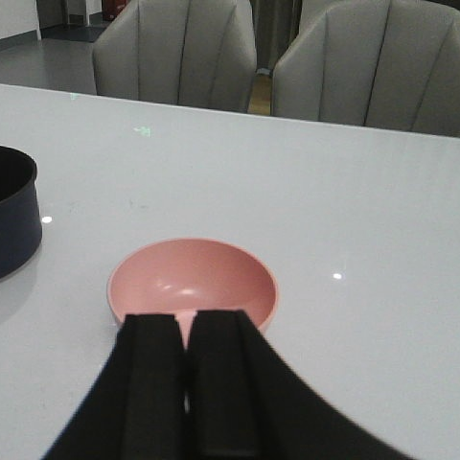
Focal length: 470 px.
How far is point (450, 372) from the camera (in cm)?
37.2
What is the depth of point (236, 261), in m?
0.415
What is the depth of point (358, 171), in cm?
68.1
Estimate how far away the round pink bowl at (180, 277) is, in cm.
38.3
